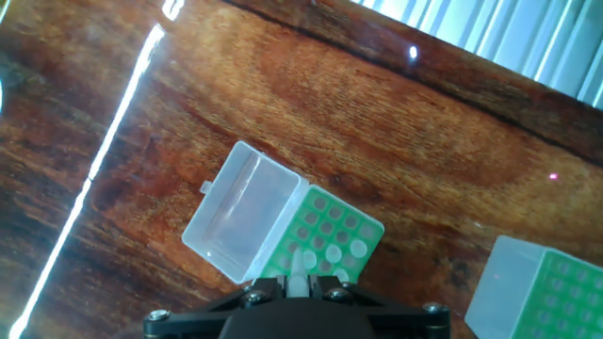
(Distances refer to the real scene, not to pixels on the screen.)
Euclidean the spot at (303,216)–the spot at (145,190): 250mm
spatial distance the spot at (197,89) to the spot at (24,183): 257mm
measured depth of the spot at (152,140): 551mm
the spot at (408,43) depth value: 539mm
